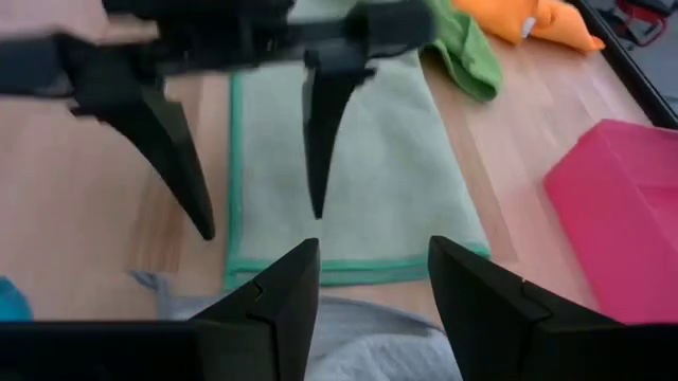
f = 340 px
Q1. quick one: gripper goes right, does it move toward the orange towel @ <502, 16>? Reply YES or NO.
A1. YES

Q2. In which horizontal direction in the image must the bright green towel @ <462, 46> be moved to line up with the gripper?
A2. left

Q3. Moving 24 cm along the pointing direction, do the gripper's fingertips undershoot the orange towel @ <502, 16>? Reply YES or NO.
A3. YES

